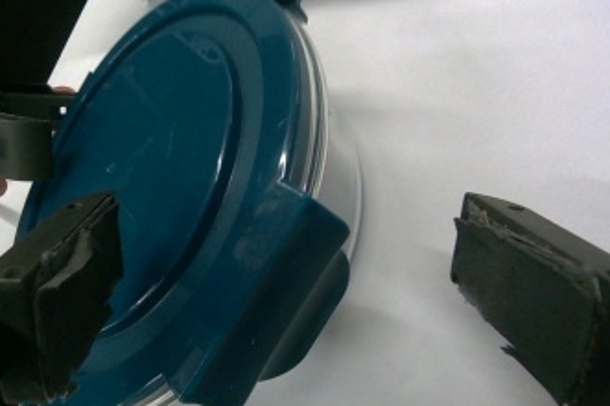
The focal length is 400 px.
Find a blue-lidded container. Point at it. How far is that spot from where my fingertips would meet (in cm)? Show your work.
Where the fingertips would meet: pixel (283, 213), depth: about 11.2 cm
Blue-lidded container: pixel (194, 131), depth: about 11.3 cm
Forward = object depth - fingertip depth = 11.3 - 11.2 = 0.1 cm
Right of the fingertips: about -2.5 cm
Down from the fingertips: about -2.3 cm
Straight-line distance = sqrt(forward^2 + right^2 + down^2) = sqrt(0.1^2 + (-2.5)^2 + (-2.3)^2) = 3.4 cm
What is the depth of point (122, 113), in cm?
14.9
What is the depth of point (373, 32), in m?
0.18
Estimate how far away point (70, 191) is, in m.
0.15
